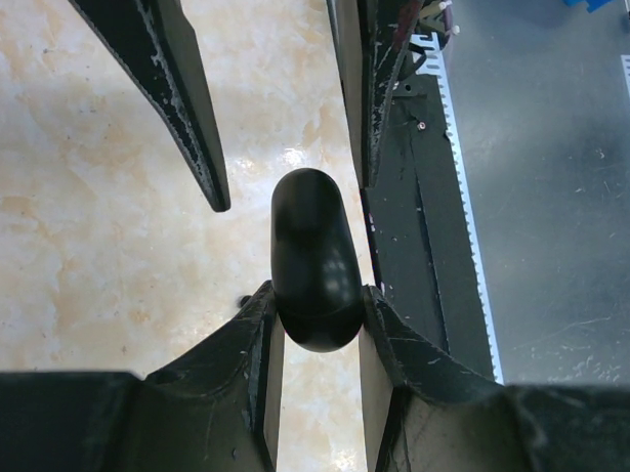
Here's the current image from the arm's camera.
What's the camera depth reading for the spot at [10, 456]?
A) 0.3 inches B) 1.2 inches C) 0.6 inches D) 0.2 inches
=> B
I need to know: is the spot at [233, 223] over 7 inches from the camera?
A) Yes B) No
=> A
Guess how far the spot at [529, 365] is from the lens.
A) 32.6 inches B) 18.8 inches C) 56.4 inches
=> B
Which is closer: the spot at [487, 172], the spot at [615, 232]?
A) the spot at [487, 172] B) the spot at [615, 232]
=> A
Work out how far the spot at [182, 165] is from the camera's viewpoint.
A) 53.5 inches B) 27.5 inches C) 104.1 inches D) 14.1 inches
=> D
What distance separates the spot at [165, 310] from the camera?
A) 6.1 inches B) 1.3 inches C) 2.8 inches D) 13.3 inches
=> D
